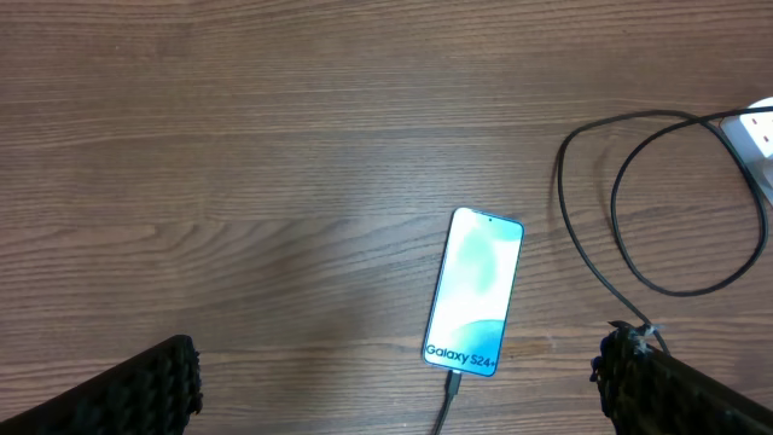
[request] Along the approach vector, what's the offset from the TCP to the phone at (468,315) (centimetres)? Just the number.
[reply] 23.7
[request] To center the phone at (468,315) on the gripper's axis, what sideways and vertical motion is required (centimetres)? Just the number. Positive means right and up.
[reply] [+8.0, -18.6]
